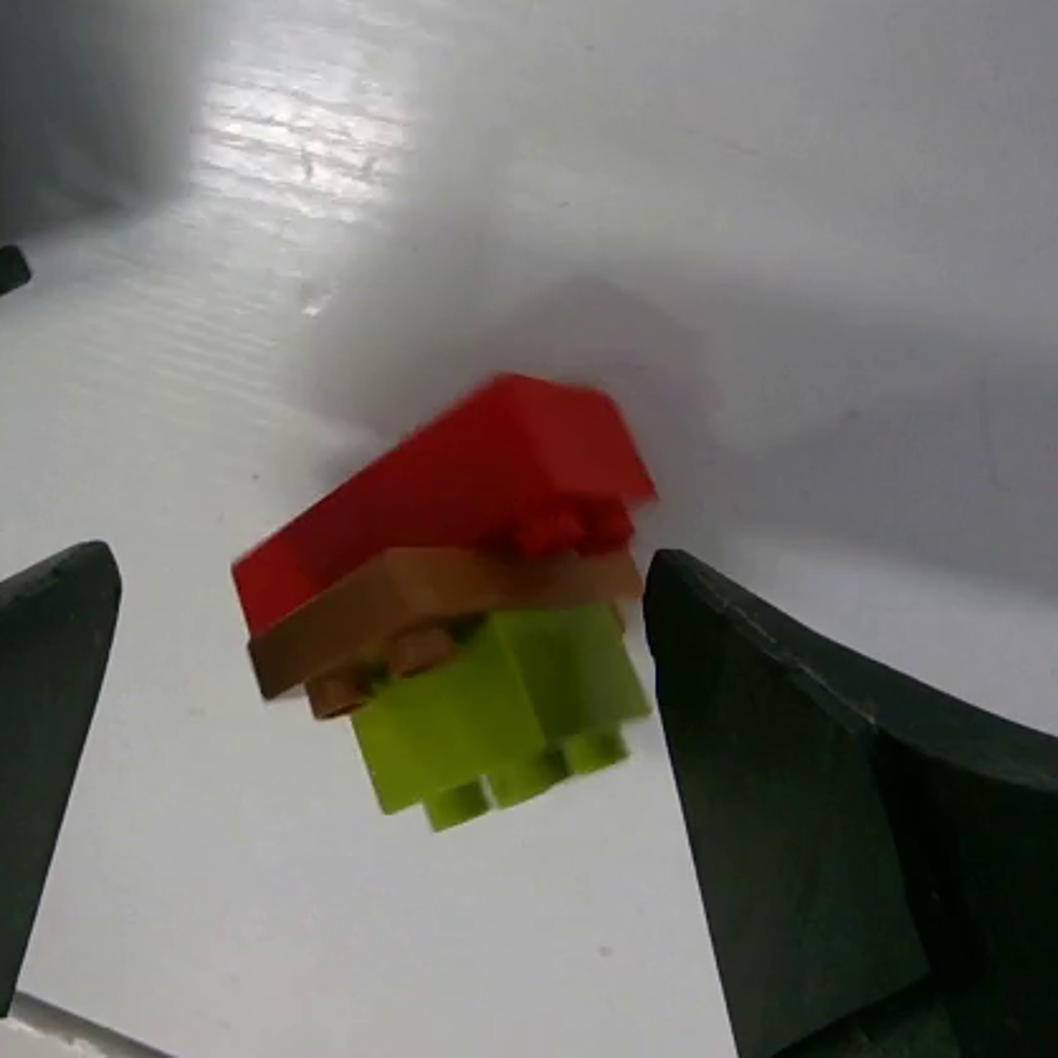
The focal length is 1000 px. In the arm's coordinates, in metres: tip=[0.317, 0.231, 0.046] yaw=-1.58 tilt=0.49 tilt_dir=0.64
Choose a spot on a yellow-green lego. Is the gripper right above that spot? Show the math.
Yellow-green lego: pixel (484, 730)
Going straight down, the gripper lands at: (376, 569)
Offset right in the image ≈ 0.022 m
Offset up in the image ≈ -0.007 m
Image right, in the arm's axes = (cos(yaw), sin(yaw)) = (cos(-1.58), sin(-1.58)) = (-0.009, -1.000)
Image up, in the arm's axes = (-sin(yaw), cos(yaw)) = (1.000, -0.009)
Move = offset right × image right + offset up × image up = 0.022 × (-0.009, -1.000) + (-0.007) × (1.000, -0.009) = (-0.007, -0.022) m
Target = tip + move = (0.317, 0.231) + (-0.007, -0.022) = (0.310, 0.209) m
Length of the move = √((-0.007)² + (-0.022)²) = 0.023 m
Lined up (within 0.02 m)? 0.023 ≥ 0.02, so no
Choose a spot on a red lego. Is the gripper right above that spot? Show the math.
Red lego: pixel (530, 469)
Going straight down, the gripper lands at: (376, 569)
Offset right in the image ≈ 0.022 m
Offset up in the image ≈ 0.020 m
Image right, in the arm's axes = (cos(yaw), sin(yaw)) = (cos(-1.58), sin(-1.58)) = (-0.009, -1.000)
Image up, in the arm's axes = (-sin(yaw), cos(yaw)) = (1.000, -0.009)
Move = offset right × image right + offset up × image up = 0.022 × (-0.009, -1.000) + 0.020 × (1.000, -0.009) = (0.020, -0.022) m
Target = tip + move = (0.317, 0.231) + (0.020, -0.022) = (0.337, 0.209) m
Length of the move = √(0.020² + (-0.022)²) = 0.030 m
Lined up (within 0.02 m)? 0.030 ≥ 0.02, so no
